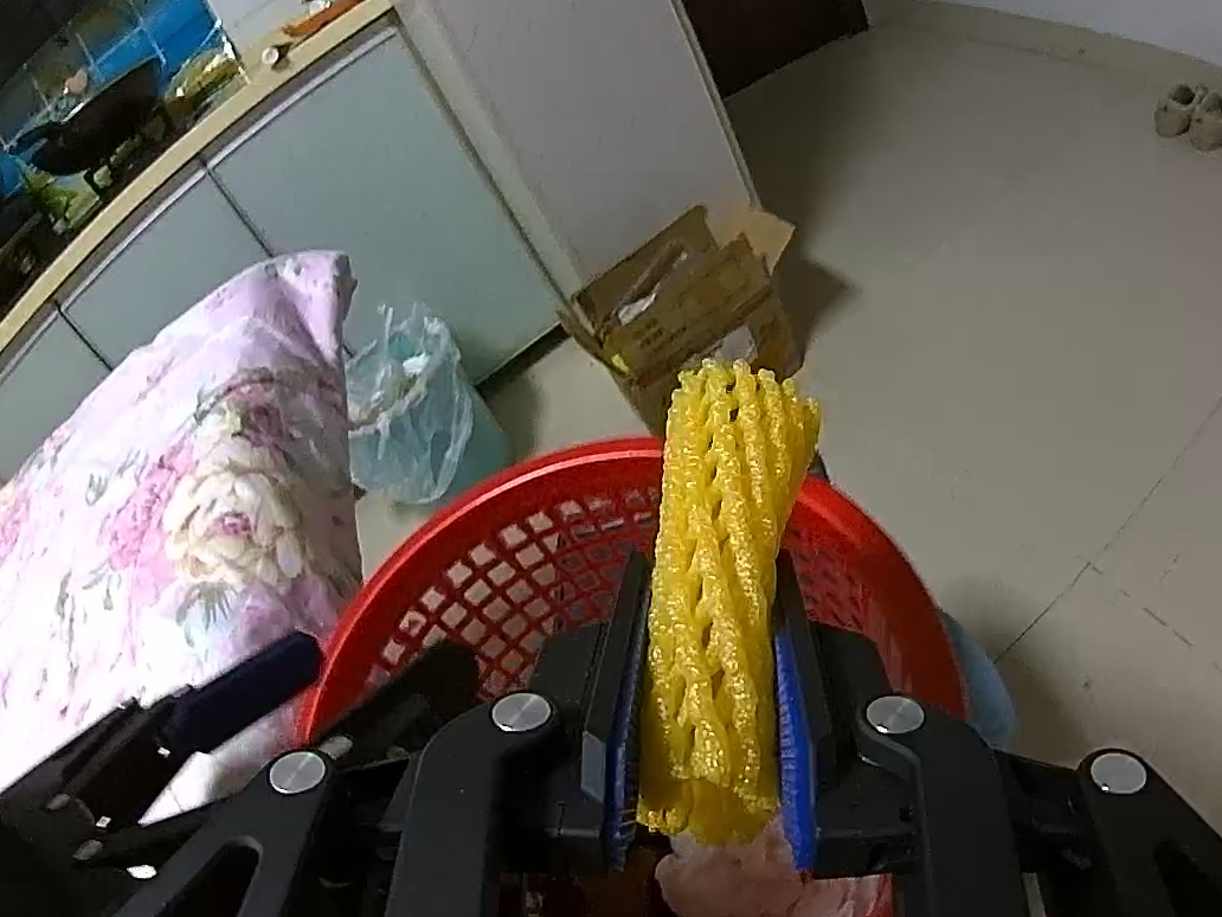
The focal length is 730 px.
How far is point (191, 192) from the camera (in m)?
0.90
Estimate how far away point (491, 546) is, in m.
0.24
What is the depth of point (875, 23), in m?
2.08
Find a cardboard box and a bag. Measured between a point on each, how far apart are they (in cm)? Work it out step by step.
Cardboard box: pixel (692, 299), depth: about 100.9 cm
Bag: pixel (409, 395), depth: about 104.0 cm
Difference in the image plane: about 45.0 cm
Depth difference = 104.0 - 100.9 = 3.1 cm
Distance = sqrt(difference in the image plane^2 + depth difference^2) = sqrt(45.0^2 + 3.1^2) = 45.1 cm
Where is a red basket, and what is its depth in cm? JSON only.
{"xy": [527, 555], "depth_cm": 25.5}
